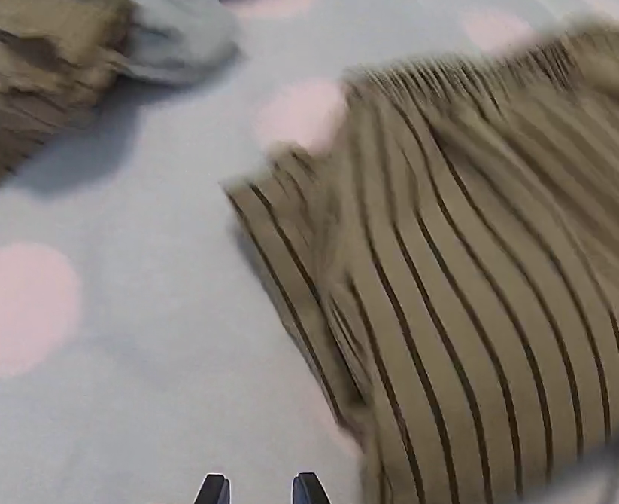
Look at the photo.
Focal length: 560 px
Does the gap between the lens and pixel (x=19, y=492) exceed 30 centimeters? nope
Checking: how far is pixel (x=268, y=292) from my camera right now? 22.5 centimeters
Quick one: depth of pixel (x=112, y=165)? 26.8 centimeters
